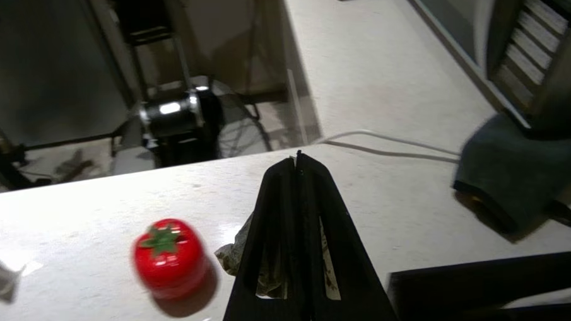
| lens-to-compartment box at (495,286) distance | 31 centimetres |
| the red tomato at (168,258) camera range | 38 centimetres |
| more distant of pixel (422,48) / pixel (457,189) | Pixel (422,48) |
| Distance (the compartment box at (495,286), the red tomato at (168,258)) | 28 centimetres |
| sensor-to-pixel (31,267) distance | 46 centimetres |
